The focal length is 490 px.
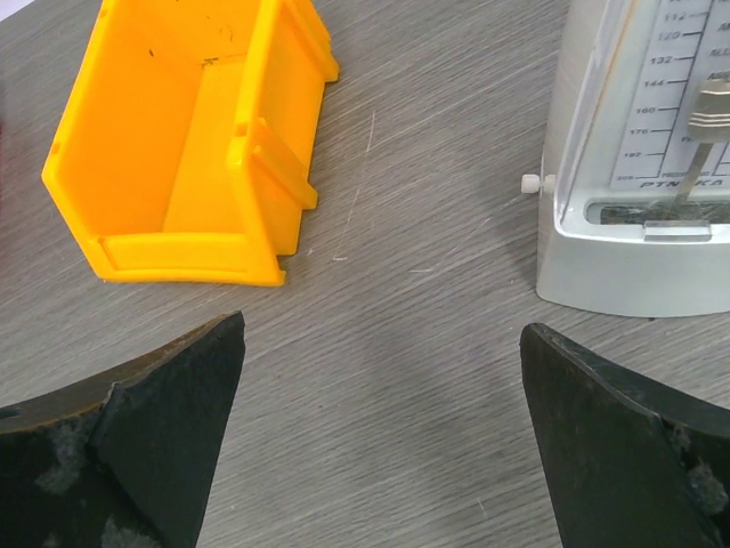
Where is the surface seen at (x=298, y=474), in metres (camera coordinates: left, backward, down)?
(0.033, -0.245, 0.099)

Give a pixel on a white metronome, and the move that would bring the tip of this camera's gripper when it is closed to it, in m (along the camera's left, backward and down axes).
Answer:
(690, 148), offset (-0.091, 0.011, -0.054)

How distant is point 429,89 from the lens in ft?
0.958

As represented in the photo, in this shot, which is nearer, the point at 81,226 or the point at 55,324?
the point at 81,226

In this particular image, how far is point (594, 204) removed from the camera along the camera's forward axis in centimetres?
17.1

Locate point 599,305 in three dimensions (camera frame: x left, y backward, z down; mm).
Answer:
(-104, -212, 14)

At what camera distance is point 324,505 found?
9.29 inches

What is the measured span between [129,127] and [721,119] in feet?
0.968

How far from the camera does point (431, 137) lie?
0.921 feet

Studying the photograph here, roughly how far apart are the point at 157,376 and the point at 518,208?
200 millimetres

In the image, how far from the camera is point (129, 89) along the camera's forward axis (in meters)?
0.298

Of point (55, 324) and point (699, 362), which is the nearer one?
point (699, 362)

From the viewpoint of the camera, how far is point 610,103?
0.133 m

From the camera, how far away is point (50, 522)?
2.73 inches

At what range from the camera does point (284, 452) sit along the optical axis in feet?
0.824

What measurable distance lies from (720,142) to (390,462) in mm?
183

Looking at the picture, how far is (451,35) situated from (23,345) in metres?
0.341

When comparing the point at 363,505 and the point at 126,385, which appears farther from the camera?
the point at 363,505
